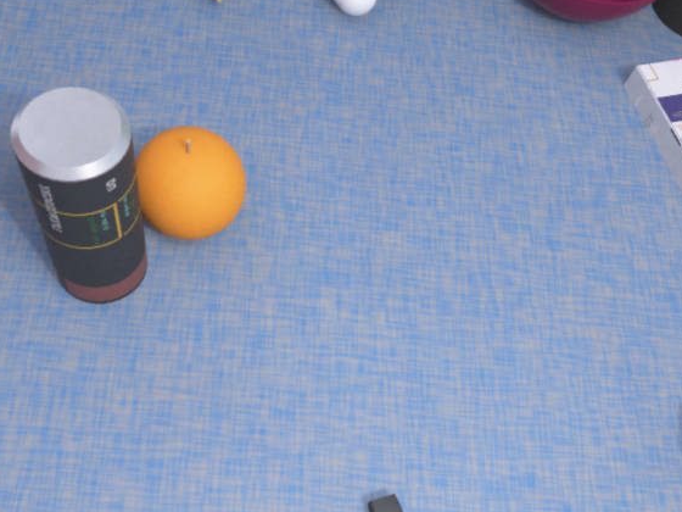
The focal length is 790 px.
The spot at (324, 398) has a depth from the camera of 45.5 cm.
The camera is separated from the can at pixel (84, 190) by 35.8 cm.
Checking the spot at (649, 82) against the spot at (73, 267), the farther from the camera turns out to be the spot at (649, 82).
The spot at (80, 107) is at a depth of 36.4 cm.
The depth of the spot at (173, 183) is 44.3 cm.
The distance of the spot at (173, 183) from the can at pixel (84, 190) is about 8.8 cm.
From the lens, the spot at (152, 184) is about 44.6 cm away.
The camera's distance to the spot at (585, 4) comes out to 58.8 cm.
